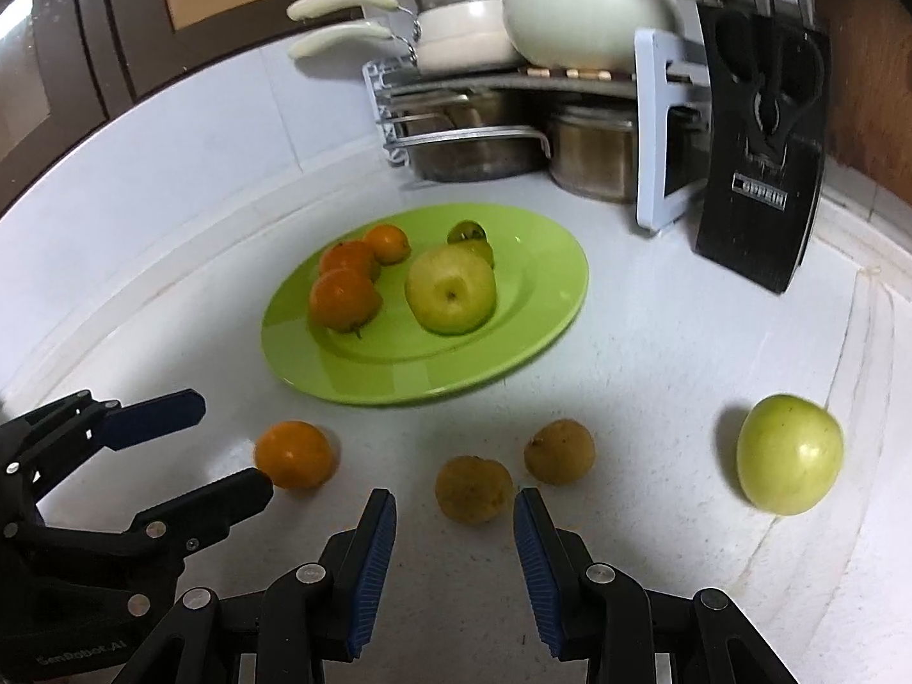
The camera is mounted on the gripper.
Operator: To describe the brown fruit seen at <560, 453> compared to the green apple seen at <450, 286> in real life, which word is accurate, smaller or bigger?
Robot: smaller
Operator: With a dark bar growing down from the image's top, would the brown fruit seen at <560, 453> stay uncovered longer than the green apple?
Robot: yes
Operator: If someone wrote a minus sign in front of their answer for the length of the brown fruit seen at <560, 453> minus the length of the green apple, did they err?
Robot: no
